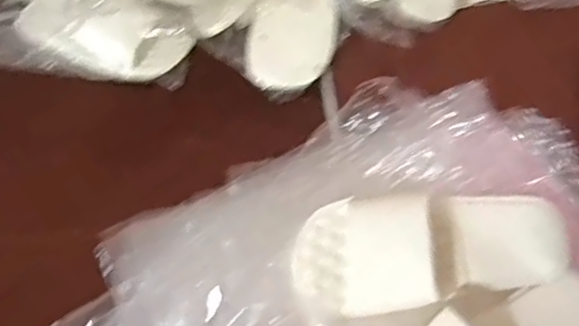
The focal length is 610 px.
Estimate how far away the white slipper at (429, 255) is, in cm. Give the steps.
Edge pixels: (289, 266), (568, 236)
Real span across the line of sight ≈ 25.7 cm
Apparent span = √((568 − 289)² + (266 − 236)²) = 281 px
Distance from the camera = focal length × real span / apparent span = 610 × 25.7 / 281 = 55.8 cm
